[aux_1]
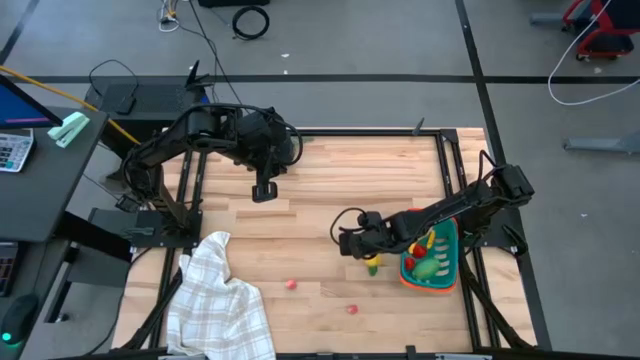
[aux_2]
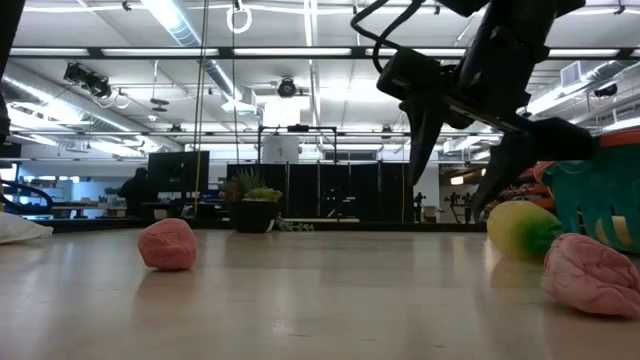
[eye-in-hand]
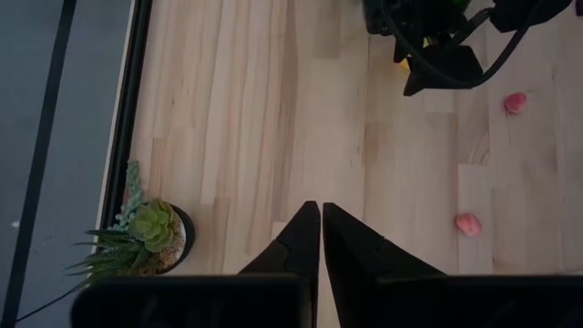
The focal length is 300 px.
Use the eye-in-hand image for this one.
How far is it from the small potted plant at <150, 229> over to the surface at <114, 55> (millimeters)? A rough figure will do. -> 1482 millimetres
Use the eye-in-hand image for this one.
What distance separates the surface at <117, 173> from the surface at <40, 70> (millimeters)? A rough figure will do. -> 1565 millimetres
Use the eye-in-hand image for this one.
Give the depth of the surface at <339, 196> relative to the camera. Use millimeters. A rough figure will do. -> 451 millimetres
